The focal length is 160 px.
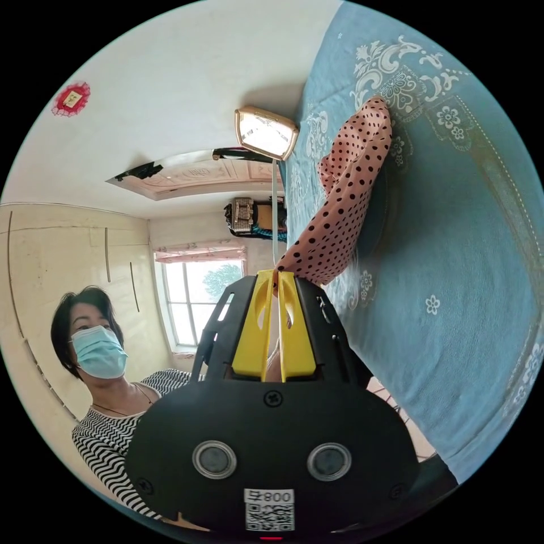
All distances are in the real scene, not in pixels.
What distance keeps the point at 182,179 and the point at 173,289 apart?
3654mm

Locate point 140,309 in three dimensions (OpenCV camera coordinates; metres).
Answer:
(-3.683, 0.906, 3.393)

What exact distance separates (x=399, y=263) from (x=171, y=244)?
15.605ft

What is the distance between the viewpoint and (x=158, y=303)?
4211 millimetres

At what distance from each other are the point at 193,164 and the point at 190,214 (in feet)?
7.95

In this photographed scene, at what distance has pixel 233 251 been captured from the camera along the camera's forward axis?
3.93 metres

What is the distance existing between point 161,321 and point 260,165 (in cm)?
526.2

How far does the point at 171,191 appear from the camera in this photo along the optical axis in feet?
7.55

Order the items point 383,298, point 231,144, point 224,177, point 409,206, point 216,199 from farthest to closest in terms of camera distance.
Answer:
point 216,199 → point 224,177 → point 231,144 → point 383,298 → point 409,206

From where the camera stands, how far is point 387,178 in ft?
0.76

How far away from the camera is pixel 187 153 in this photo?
1.23 metres

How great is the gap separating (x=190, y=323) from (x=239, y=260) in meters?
2.85

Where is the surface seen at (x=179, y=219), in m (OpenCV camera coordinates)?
(-2.497, -1.513, 3.630)

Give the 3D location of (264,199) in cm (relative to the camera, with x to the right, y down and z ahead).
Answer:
(-18.4, -155.6, 299.8)

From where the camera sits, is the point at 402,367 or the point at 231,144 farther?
the point at 231,144

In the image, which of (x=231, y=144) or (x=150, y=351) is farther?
(x=150, y=351)

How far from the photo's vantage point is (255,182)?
2.42 meters

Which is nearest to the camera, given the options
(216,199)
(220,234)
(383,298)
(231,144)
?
(383,298)

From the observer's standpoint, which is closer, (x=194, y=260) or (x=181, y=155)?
(x=181, y=155)

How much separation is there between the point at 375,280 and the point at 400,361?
18.5 cm

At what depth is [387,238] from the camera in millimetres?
272

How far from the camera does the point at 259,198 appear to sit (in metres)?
2.90

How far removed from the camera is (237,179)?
2.24 meters
